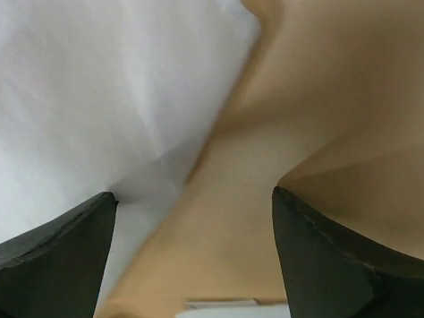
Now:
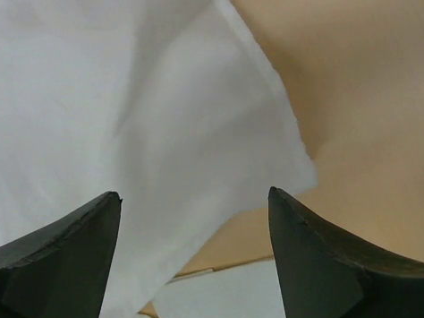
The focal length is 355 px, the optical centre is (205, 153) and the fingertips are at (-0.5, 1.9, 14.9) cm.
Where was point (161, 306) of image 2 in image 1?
out of view
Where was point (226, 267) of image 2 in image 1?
[273, 302]
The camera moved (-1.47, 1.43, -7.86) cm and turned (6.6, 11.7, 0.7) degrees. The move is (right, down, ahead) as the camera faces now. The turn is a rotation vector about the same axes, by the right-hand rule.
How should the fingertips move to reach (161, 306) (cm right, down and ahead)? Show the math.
Same point in image 1: out of view, so can't triangulate
Estimated depth ≈ 27.7 cm
Right of the camera ≈ -3.5 cm
Down from the camera ≈ 12.1 cm
From the fingertips = (right, down, depth) - fingertips = (-3.5, 12.1, 27.7) - (-0.5, 1.9, 14.9) = (-3.0, 10.2, 12.8) cm
If I closed now, would that point be between the fingertips? no
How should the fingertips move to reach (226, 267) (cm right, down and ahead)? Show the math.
Same point in image 1: (273, 302)
Lens distortion: small
Corrected for the turn = (273, 302) rotated by (-6.6, -11.7, -0.7) degrees = (203, 349)
Disparity in y = 349 - 267 = 82 px
Pixels from centre = 349 - 153 = 196 px
Depth = (focal length × move down - pixels from centre × move ahead) / disparity = (355 × 1.43 - 196 × (-7.86)) / 82 = (507.65 - (-1540.56)) / 82 = 2048.21 / 82 = 25.0 cm
Right of the camera = (x - centre x) × depth / focal length = (226 - 205) × 25.0 / 355 = 1.5 cm
Down from the camera = (y - centre y) × depth / focal length = (267 - 153) × 25.0 / 355 = 8.0 cm
From the fingertips = (right, down, depth) - fingertips = (1.5, 8.0, 25.0) - (-0.5, 1.9, 14.9) = (2.0, 6.1, 10.1) cm
If I closed now, would that point be between the fingertips? no
